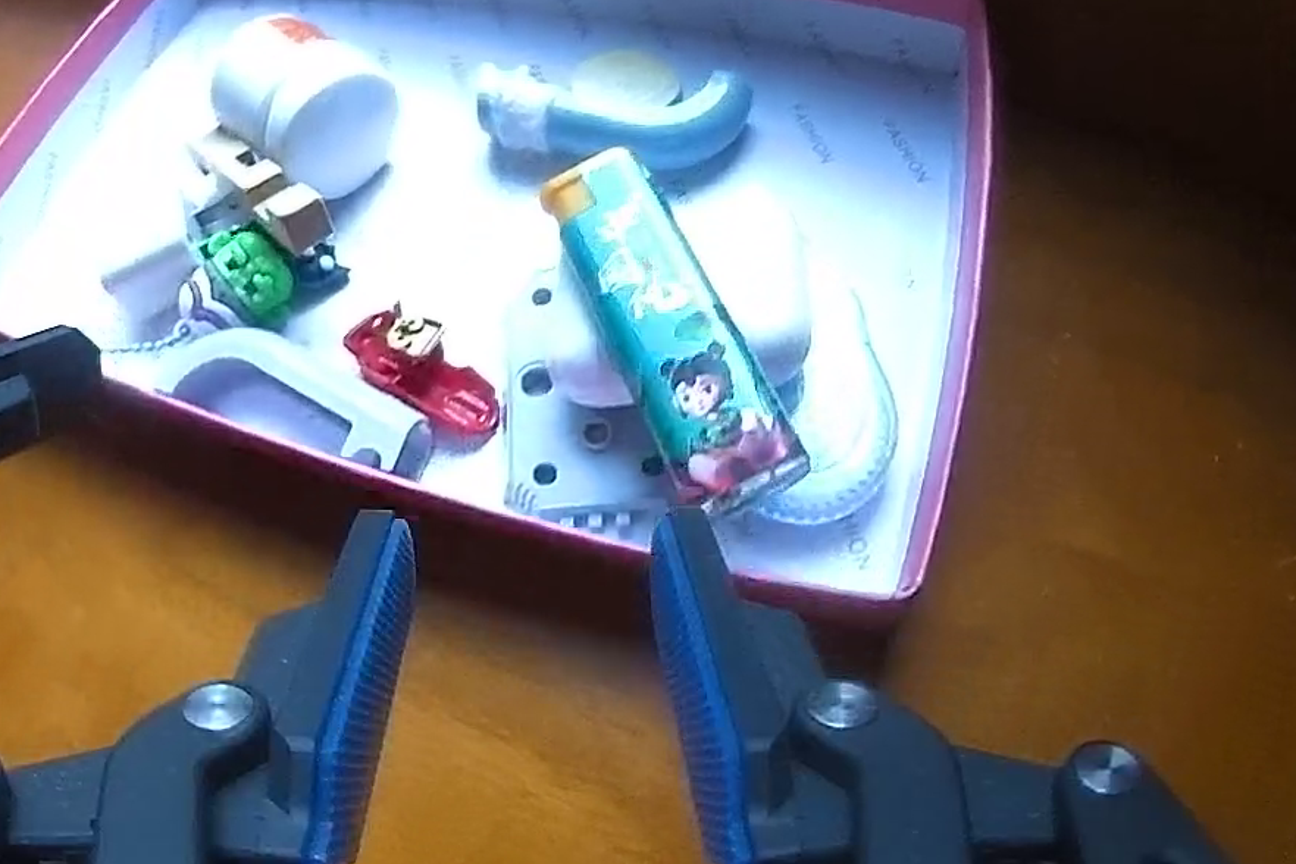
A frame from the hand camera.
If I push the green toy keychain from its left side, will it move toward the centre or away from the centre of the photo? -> toward the centre
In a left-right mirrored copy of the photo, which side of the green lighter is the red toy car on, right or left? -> right
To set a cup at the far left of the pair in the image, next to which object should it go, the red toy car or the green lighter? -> the red toy car
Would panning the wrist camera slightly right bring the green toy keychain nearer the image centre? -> no
